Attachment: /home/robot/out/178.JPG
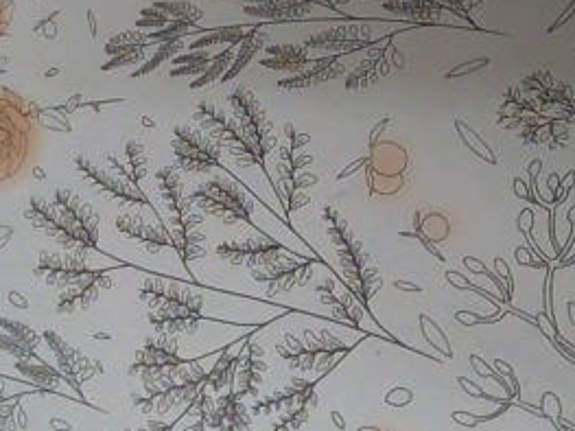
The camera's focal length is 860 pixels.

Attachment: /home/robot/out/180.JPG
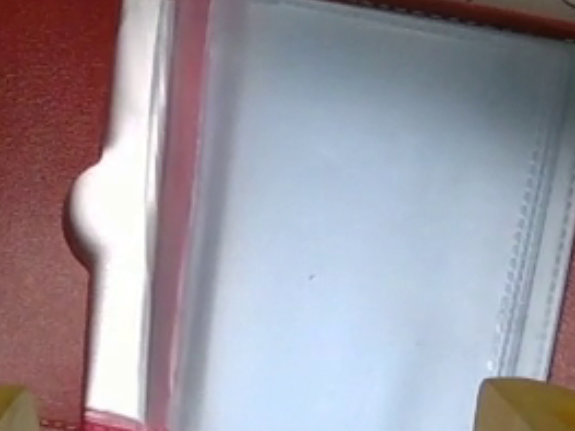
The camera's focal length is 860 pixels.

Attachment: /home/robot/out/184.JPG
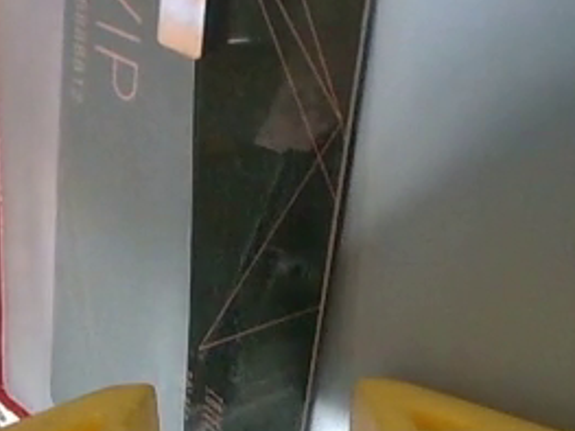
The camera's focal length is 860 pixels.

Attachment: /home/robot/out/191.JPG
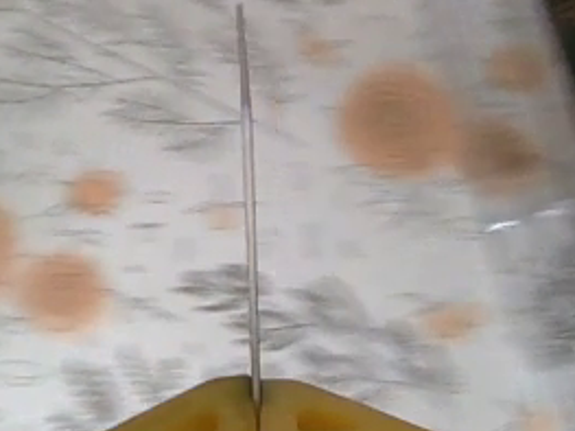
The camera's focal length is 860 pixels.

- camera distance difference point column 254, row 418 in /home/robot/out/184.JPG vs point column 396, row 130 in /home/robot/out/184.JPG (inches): 1.1
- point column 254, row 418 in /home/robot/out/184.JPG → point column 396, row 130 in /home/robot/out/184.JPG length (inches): 1.9
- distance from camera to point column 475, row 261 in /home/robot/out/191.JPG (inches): 13.0
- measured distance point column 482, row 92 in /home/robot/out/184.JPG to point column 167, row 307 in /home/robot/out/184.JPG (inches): 2.4
